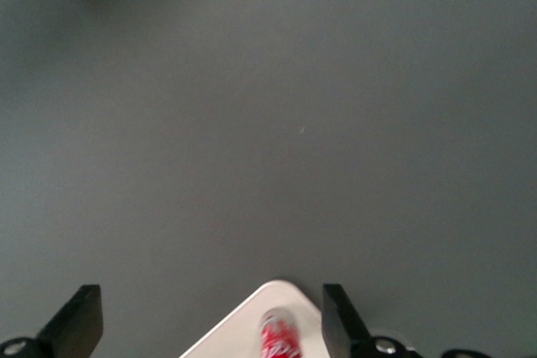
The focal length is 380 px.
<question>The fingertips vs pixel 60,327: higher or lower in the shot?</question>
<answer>Higher</answer>
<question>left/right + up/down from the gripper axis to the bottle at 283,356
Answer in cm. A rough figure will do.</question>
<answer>Right: 7 centimetres and down: 19 centimetres</answer>
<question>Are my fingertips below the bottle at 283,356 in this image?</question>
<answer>No</answer>
